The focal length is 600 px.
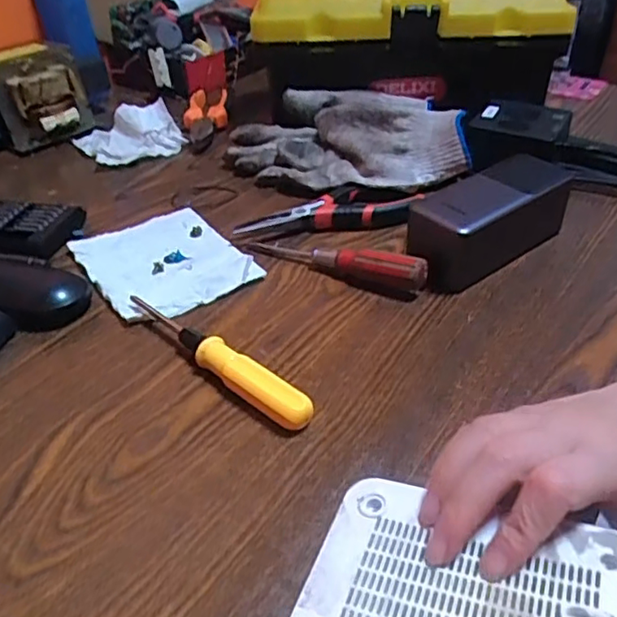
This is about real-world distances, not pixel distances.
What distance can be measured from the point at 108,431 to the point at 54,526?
5.8cm

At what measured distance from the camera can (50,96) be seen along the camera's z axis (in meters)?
0.60

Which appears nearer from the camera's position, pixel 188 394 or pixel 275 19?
pixel 188 394

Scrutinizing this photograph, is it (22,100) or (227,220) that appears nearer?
(227,220)

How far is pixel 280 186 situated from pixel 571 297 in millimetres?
259

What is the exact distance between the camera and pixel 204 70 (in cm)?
69.1

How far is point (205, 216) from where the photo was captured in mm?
505

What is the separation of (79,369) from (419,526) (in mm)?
233

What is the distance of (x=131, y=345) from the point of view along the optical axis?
38.8 cm

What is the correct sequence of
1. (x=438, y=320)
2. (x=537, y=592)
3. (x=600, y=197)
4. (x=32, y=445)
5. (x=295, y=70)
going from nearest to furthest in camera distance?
(x=537, y=592)
(x=32, y=445)
(x=438, y=320)
(x=600, y=197)
(x=295, y=70)

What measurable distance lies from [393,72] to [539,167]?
187 millimetres

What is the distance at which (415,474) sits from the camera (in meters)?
0.30

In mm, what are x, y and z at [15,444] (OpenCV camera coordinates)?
(-155, 72, 328)

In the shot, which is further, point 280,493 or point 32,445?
point 32,445

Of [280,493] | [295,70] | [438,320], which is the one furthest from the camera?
[295,70]

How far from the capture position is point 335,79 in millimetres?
578

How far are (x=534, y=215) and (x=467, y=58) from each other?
0.20 metres

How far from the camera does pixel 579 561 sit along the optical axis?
21.4 centimetres

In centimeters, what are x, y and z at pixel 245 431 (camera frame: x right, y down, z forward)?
(-3.4, 6.7, 32.9)

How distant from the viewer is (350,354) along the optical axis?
0.37 metres

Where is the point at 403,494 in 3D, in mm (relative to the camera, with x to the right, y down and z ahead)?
(40, 79, 251)

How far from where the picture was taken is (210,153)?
600 mm

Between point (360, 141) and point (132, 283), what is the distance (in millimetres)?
229
